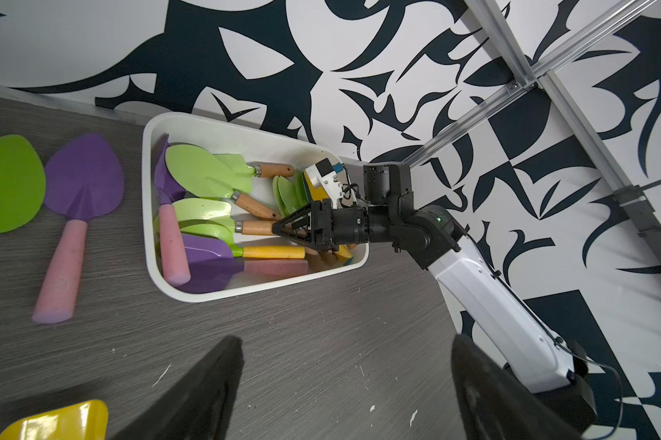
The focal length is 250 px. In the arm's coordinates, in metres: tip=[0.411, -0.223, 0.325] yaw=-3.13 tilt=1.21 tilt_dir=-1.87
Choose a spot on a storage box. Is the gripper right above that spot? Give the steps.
Storage box: at (220, 136)
Spot straight below the gripper: (177, 386)
Error right in the picture ~ -0.058 m (measured parallel to the ground, though from here the point appears right of the landing spot)
Error up in the picture ~ 0.317 m
Picture right, in the arm's axes = (cos(yaw), sin(yaw)) = (cos(-3.13), sin(-3.13)) = (-1.000, -0.012)
Picture up, in the arm's axes = (-sin(yaw), cos(yaw)) = (0.012, -1.000)
Move = error right * picture right + error up * picture up = -0.058 * (-1.000, -0.012) + 0.317 * (0.012, -1.000) = (0.062, -0.316) m
New position = tip + move = (0.411, -0.223) + (0.062, -0.316) = (0.473, -0.539) m
Distance to move = sqrt(0.062**2 + (-0.316)**2) = 0.322 m
Lined up (within 0.02 m)? 0.322 >= 0.02, so no
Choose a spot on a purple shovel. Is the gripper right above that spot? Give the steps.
Purple shovel: at (82, 170)
Spot straight below the gripper: (177, 386)
Error right in the picture ~ -0.179 m
Error up in the picture ~ 0.203 m
Picture right, in the arm's axes = (cos(yaw), sin(yaw)) = (cos(-3.13), sin(-3.13)) = (-1.000, -0.012)
Picture up, in the arm's axes = (-sin(yaw), cos(yaw)) = (0.012, -1.000)
Move = error right * picture right + error up * picture up = -0.179 * (-1.000, -0.012) + 0.203 * (0.012, -1.000) = (0.181, -0.201) m
New position = tip + move = (0.411, -0.223) + (0.181, -0.201) = (0.592, -0.424) m
Distance to move = sqrt(0.181**2 + (-0.201)**2) = 0.270 m
Lined up (within 0.02 m)? 0.270 >= 0.02, so no
